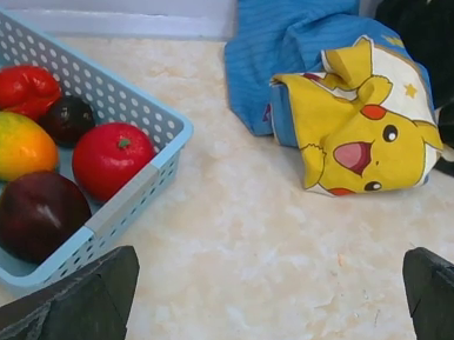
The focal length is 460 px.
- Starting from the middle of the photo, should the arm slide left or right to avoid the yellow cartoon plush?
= left
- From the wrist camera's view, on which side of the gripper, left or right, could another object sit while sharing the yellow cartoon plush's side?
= right
